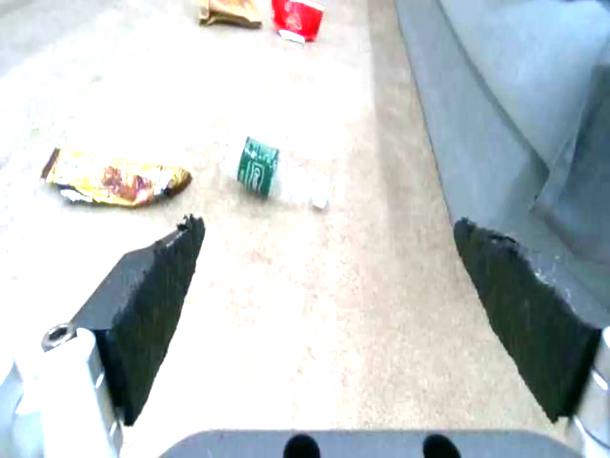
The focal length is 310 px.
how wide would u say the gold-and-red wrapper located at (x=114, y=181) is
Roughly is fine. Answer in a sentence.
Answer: A grasp on the gold-and-red wrapper located at (x=114, y=181) requires a jaw opening of about 71 mm.
